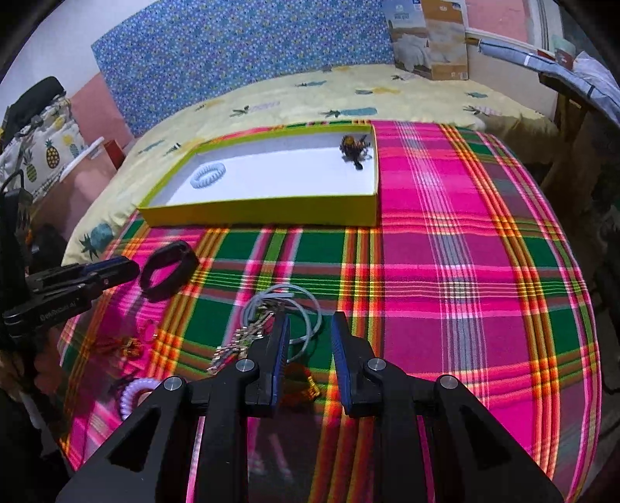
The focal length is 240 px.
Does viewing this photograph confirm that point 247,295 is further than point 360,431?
Yes

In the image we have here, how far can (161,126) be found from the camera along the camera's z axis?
3.263 feet

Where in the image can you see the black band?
(171, 271)

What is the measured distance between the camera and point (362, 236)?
0.189 m

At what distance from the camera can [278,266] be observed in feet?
0.607

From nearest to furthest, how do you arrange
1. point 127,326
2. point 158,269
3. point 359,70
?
point 127,326
point 158,269
point 359,70

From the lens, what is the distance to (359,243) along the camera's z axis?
0.185 meters

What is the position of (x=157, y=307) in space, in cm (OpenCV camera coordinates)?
(-13.6, 4.3, 18.0)

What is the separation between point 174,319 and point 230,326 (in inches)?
2.21

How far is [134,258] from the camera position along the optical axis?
0.754ft

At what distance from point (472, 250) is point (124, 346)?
0.306 m

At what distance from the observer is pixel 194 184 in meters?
0.293

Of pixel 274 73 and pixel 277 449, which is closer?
pixel 277 449

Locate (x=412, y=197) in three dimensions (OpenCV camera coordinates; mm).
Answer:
(99, -59, 207)

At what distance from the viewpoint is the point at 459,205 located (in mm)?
190

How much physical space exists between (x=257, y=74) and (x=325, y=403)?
149.3 cm

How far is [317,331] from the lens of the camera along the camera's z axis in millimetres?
147

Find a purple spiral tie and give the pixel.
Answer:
[134, 395]

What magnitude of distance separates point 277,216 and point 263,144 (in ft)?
0.535
